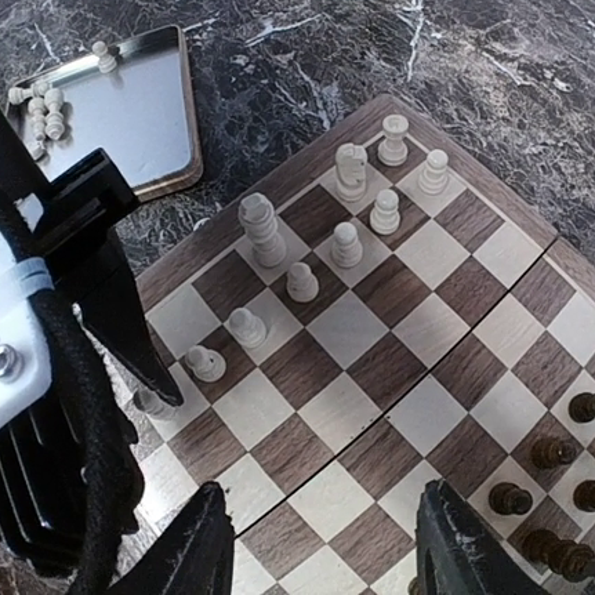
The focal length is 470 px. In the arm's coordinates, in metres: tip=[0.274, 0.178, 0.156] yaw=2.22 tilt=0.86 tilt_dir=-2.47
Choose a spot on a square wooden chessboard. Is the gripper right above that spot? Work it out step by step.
Square wooden chessboard: at (441, 354)
Where the gripper would land: (332, 482)
Offset right in the image ≈ 0.054 m
Offset up in the image ≈ 0.061 m
Image right, in the arm's axes = (cos(yaw), sin(yaw)) = (cos(2.22), sin(2.22)) = (-0.605, 0.797)
Image up, in the arm's axes = (-sin(yaw), cos(yaw)) = (-0.797, -0.605)
Move = offset right · image right + offset up · image up = 0.054 · (-0.605, 0.797) + 0.061 · (-0.797, -0.605) = (-0.081, 0.006) m
Goal = tip + move = (0.274, 0.178) + (-0.081, 0.006) = (0.193, 0.184) m
Length of the move = √((-0.081)² + 0.006²) = 0.081 m
Lined up (within 0.02 m)? 0.081 ≥ 0.02, so no
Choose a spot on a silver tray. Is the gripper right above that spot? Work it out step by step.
Silver tray: at (134, 111)
Where the gripper would land: (332, 482)
Offset right in the image ≈ -0.151 m
Offset up in the image ≈ 0.253 m
Image right, in the arm's axes = (cos(yaw), sin(yaw)) = (cos(2.22), sin(2.22)) = (-0.605, 0.797)
Image up, in the arm's axes = (-sin(yaw), cos(yaw)) = (-0.797, -0.605)
Move = offset right · image right + offset up · image up = -0.151 · (-0.605, 0.797) + 0.253 · (-0.797, -0.605) = (-0.110, -0.273) m
Goal = tip + move = (0.274, 0.178) + (-0.110, -0.273) = (0.164, -0.095) m
Length of the move = √((-0.110)² + (-0.273)²) = 0.294 m
Lined up (within 0.02 m)? 0.294 ≥ 0.02, so no
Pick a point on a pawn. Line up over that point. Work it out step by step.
Pawn: at (385, 216)
Where the gripper would land: (332, 482)
Offset right in the image ≈ 0.028 m
Offset up in the image ≈ 0.132 m
Image right, in the arm's axes = (cos(yaw), sin(yaw)) = (cos(2.22), sin(2.22)) = (-0.605, 0.797)
Image up, in the arm's axes = (-sin(yaw), cos(yaw)) = (-0.797, -0.605)
Move = offset right · image right + offset up · image up = 0.028 · (-0.605, 0.797) + 0.132 · (-0.797, -0.605) = (-0.122, -0.058) m
Goal = tip + move = (0.274, 0.178) + (-0.122, -0.058) = (0.152, 0.120) m
Length of the move = √((-0.122)² + (-0.058)²) = 0.135 m
Already lined up (within 0.02 m)? 0.135 ≥ 0.02, so no
